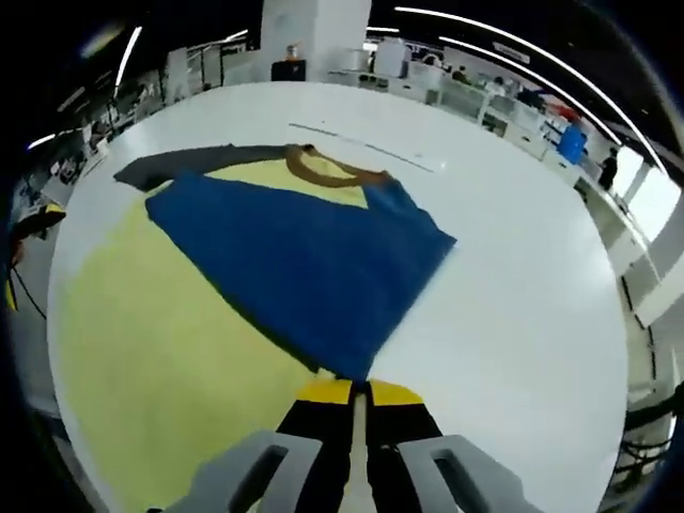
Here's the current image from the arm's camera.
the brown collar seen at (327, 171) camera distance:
9.3 inches.
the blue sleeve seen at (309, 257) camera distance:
6.3 inches.
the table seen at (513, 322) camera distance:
6.1 inches.
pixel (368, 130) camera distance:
14.0 inches.
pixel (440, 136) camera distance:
16.0 inches.
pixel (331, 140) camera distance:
12.2 inches.
